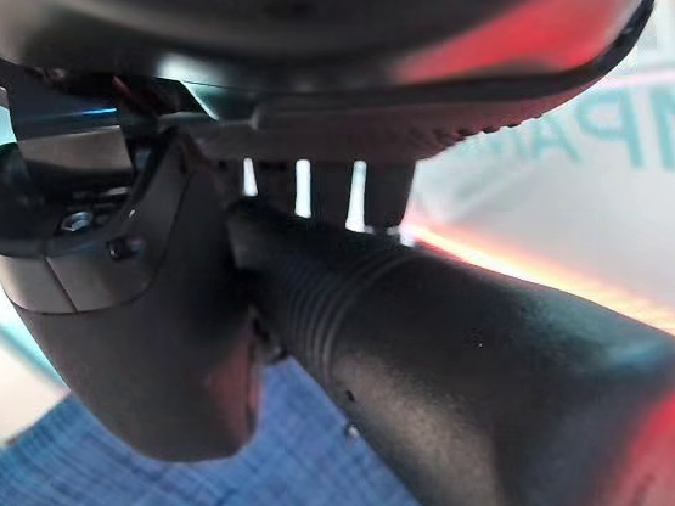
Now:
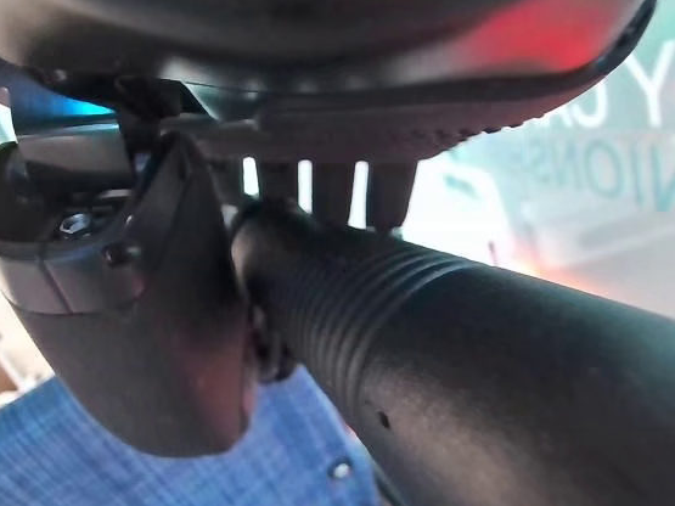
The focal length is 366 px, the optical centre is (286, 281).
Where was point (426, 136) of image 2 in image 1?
on the gripper
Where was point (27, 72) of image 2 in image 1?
on the gripper
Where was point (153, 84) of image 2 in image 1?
on the gripper
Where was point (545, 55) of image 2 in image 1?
on the gripper
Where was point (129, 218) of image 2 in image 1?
on the gripper
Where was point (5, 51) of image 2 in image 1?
on the gripper
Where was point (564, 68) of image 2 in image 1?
on the gripper
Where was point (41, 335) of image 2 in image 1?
on the gripper
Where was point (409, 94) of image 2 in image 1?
on the gripper
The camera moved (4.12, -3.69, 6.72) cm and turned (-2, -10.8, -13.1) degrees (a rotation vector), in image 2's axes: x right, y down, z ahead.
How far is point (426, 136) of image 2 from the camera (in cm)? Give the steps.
Match in image 1: it moves with the camera, so can't triangulate
Depth ≈ 7.7 cm
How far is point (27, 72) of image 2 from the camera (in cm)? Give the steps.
Match in image 1: it moves with the camera, so can't triangulate
Depth ≈ 5.6 cm
